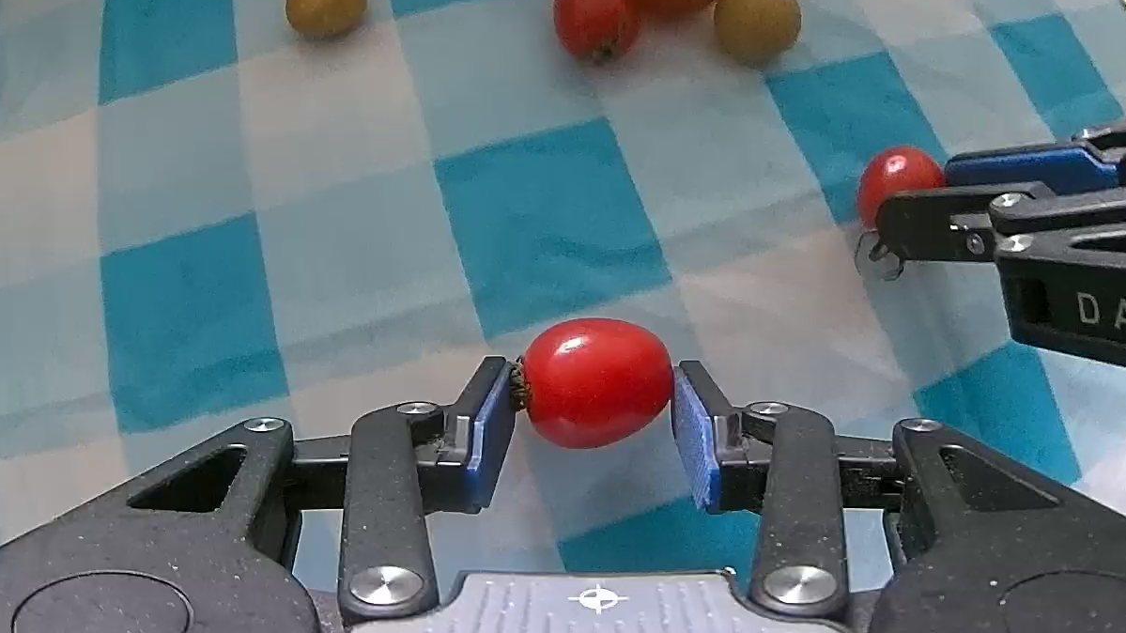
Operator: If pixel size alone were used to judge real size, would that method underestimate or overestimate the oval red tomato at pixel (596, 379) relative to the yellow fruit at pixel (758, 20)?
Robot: overestimate
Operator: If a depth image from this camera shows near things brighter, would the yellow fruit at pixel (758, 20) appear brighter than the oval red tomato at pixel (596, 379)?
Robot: no
